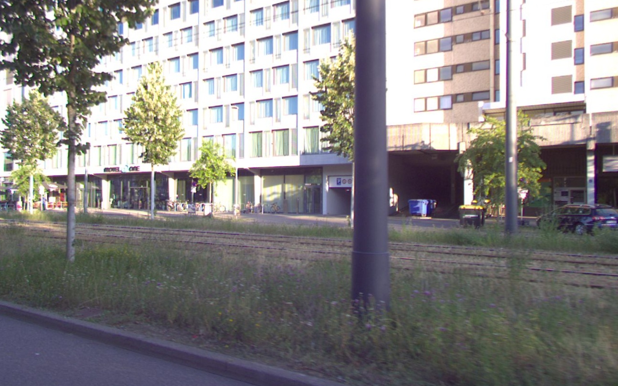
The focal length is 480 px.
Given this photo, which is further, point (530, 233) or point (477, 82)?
point (477, 82)

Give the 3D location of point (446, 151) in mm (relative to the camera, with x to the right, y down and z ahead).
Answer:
(10992, -3281, 40112)

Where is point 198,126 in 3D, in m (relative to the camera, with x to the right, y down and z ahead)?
(-11.16, -6.46, 46.69)

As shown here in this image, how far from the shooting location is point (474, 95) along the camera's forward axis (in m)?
46.6

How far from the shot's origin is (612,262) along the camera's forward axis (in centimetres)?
1047

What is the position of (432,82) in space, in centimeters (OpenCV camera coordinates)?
(1188, -1049, 4814)

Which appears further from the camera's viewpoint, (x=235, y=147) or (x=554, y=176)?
(x=235, y=147)

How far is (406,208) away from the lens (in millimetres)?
45874

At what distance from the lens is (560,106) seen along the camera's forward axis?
38.9 meters

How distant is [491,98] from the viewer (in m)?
45.8

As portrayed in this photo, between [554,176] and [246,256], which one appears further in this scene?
[554,176]

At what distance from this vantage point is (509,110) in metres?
14.6

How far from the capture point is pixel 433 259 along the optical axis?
1028 centimetres

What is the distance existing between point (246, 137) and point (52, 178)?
34238 mm

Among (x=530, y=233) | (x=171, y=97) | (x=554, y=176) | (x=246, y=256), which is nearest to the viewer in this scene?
(x=246, y=256)

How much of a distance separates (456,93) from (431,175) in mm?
11066

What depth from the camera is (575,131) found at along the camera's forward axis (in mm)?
31139

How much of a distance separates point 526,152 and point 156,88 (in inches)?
776

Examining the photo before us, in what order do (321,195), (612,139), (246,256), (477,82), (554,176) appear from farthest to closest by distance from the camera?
(477,82) → (321,195) → (554,176) → (612,139) → (246,256)

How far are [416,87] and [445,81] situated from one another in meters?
2.78

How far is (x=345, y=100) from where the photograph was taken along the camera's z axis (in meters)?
16.3

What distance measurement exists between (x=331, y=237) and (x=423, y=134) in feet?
65.9

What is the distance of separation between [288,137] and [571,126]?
20.8 meters
